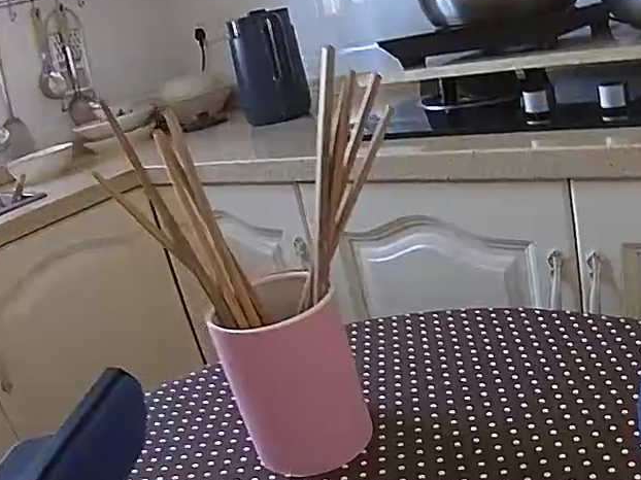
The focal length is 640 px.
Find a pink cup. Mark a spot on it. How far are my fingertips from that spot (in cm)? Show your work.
Where the fingertips would meet: pixel (398, 365), depth ≈ 12.9 cm
Pink cup: pixel (294, 376), depth ≈ 35.5 cm
Forward = object depth - fingertip depth = 35.5 - 12.9 = 22.6 cm
Right of the fingertips ≈ -5.8 cm
Down from the fingertips ≈ 7.1 cm
Total distance = √(forward² + right² + down²) = √(22.6² + (-5.8)² + 7.1²) = 24.4 cm
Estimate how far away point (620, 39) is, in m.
0.811
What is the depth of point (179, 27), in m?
1.825
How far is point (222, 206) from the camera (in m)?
1.041
